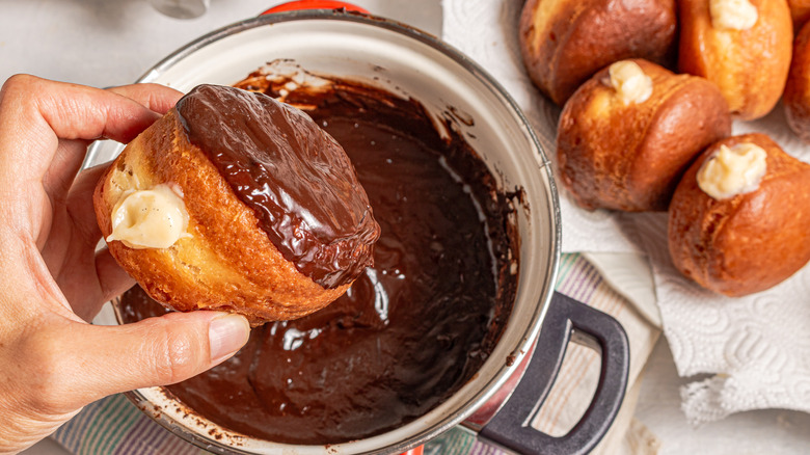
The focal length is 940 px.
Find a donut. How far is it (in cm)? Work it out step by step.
Pixel: (237, 208)
Edge pixels: (102, 179), (376, 239)
Size in pixels = √((376 − 102)² + (239 − 179)²) = 280 px
True size ≈ 8.2 cm
Distance = focal length × true size ÷ size in pixels = 940 × 8.2 ÷ 280 = 27.5 cm
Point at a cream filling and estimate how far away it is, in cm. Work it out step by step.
Pixel: (150, 218)
Edge pixels: (112, 225), (186, 211)
Size in pixels = √((186 − 112)² + (225 − 211)²) = 75 px
True size ≈ 2.1 cm
Distance = focal length × true size ÷ size in pixels = 940 × 2.1 ÷ 75 = 26.3 cm
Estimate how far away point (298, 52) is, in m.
0.369
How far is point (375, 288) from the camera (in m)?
0.364
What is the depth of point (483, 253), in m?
0.378
